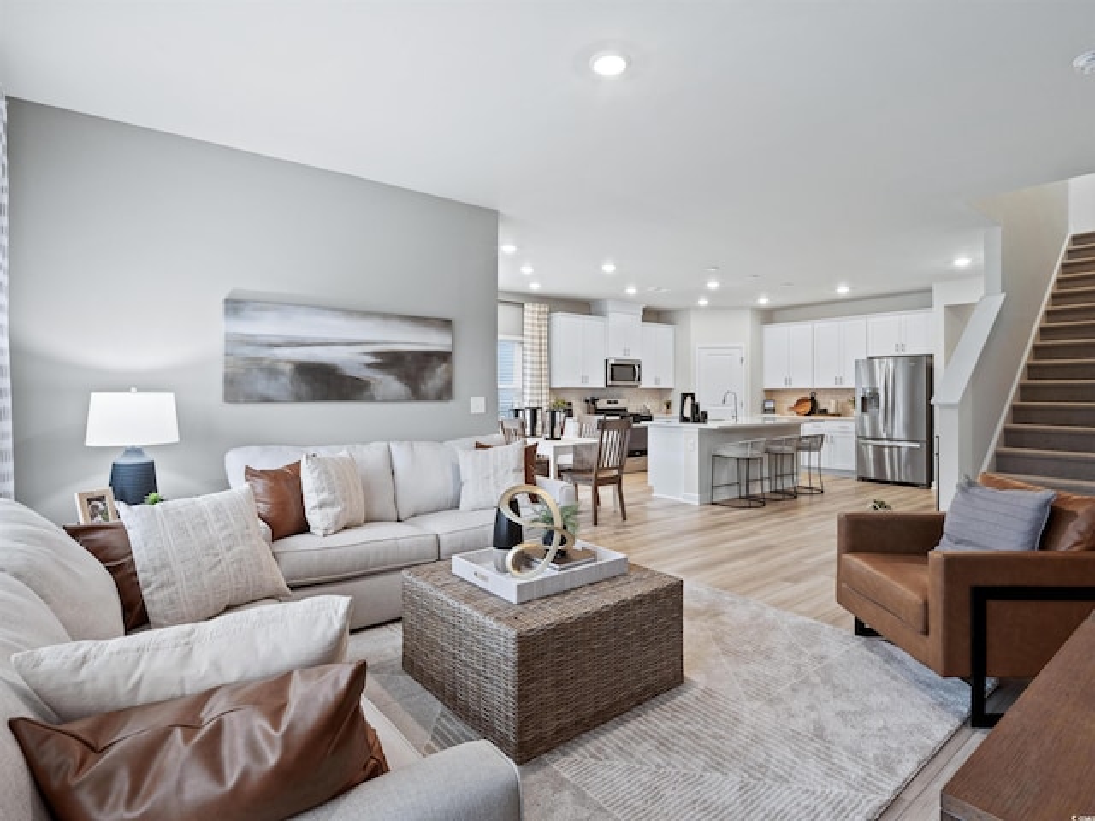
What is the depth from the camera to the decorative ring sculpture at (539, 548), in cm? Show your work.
Opposite edges: (529, 483), (529, 578)
True size across the view ≈ 35.7 cm
Size in pixels = 578 − 483 = 95 px
Focal length ≈ 600 px
Distance from the camera = focal length × true size ÷ size in pixels = 600 × 35.7 ÷ 95 = 225.5 cm
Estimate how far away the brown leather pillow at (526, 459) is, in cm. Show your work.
Opposite edges: (474, 447), (537, 451)
True size across the view ≈ 42.3 cm
Size in pixels = √((537 − 474)² + (451 − 447)²) = 63 px
Distance from the camera = focal length × true size ÷ size in pixels = 600 × 42.3 ÷ 63 = 402.9 cm
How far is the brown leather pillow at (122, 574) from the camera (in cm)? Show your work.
Opposite edges: (78, 524), (141, 628)
True size across the view ≈ 40.4 cm
Size in pixels = √((141 − 78)² + (628 − 524)²) = 122 px
Distance from the camera = focal length × true size ÷ size in pixels = 600 × 40.4 ÷ 122 = 198.7 cm
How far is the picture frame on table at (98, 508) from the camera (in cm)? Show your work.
Opposite edges: (77, 510), (115, 503)
True size across the view ≈ 19.1 cm
Size in pixels = √((115 − 77)² + (510 − 503)²) = 39 px
Distance from the camera = focal length × true size ÷ size in pixels = 600 × 19.1 ÷ 39 = 293.8 cm
